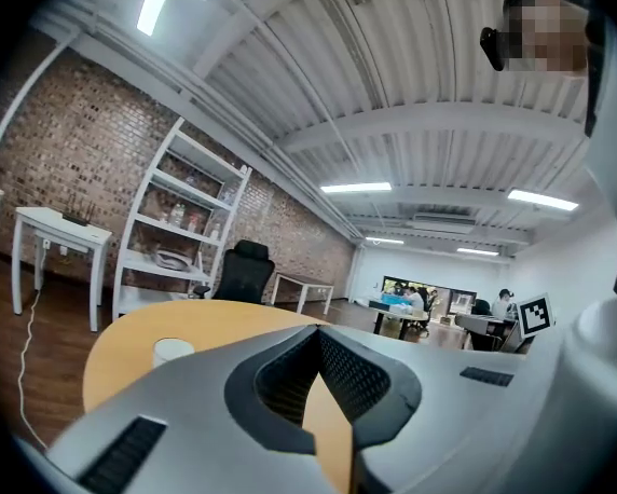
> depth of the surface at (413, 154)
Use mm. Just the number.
1867
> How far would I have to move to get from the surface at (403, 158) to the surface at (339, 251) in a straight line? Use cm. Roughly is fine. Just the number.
368
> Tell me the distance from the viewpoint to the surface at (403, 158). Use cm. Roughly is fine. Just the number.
200
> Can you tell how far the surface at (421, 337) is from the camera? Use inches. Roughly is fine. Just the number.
112
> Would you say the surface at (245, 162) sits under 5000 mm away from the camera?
yes
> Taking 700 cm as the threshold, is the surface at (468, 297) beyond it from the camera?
no
